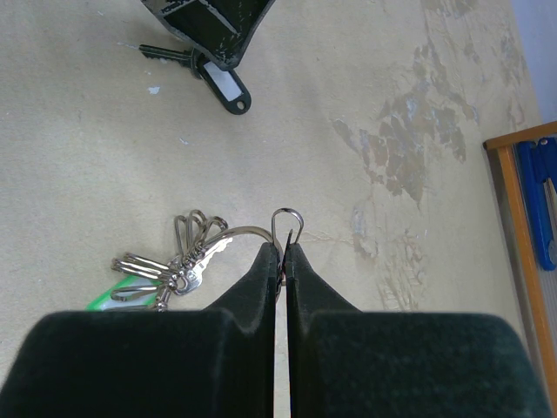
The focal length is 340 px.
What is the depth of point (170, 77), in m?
0.225
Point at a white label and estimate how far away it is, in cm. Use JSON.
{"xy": [221, 77], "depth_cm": 23.9}
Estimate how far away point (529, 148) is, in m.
0.387
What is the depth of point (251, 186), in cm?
24.6
